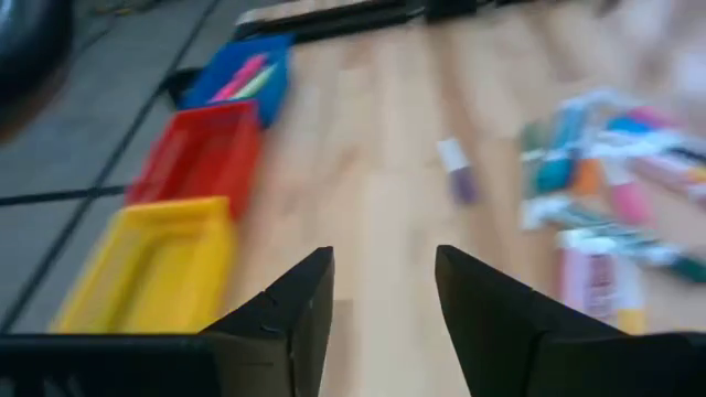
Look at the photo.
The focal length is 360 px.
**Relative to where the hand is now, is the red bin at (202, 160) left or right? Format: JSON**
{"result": "left"}

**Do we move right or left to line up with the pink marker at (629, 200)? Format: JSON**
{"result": "right"}

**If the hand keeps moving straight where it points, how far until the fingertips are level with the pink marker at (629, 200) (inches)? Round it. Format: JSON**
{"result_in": 7}

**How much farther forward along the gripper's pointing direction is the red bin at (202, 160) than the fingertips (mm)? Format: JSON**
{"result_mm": 359}

